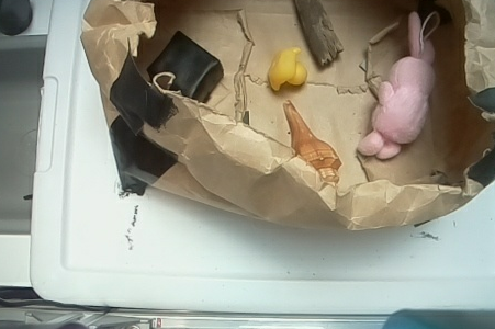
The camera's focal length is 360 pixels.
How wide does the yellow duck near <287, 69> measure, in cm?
3.0 cm
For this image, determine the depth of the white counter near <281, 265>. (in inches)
11.3 in
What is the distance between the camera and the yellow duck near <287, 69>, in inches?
11.1 in
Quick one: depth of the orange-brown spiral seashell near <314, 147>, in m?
0.275 m
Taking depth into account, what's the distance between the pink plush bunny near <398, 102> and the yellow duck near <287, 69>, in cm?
8.8 cm
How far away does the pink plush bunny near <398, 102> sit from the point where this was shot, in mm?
258 mm
